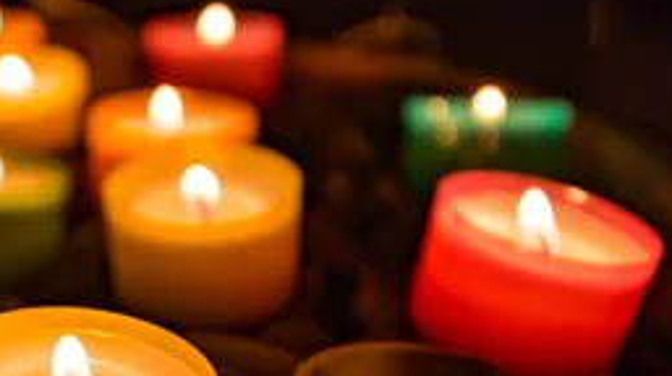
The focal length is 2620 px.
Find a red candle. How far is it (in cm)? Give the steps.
Pixel: (532, 275)
Endpoints: (422, 249), (641, 301)
Span in pixels = sqrt((641 - 422)**2 + (301 - 249)**2) = 225 px
Physical span ~ 3.8 cm
Distance = focal length * physical span / span in pixels = 2620 * 3.8 / 225 = 44.2 cm
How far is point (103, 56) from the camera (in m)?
0.566
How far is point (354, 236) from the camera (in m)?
0.492
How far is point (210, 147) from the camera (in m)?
0.487
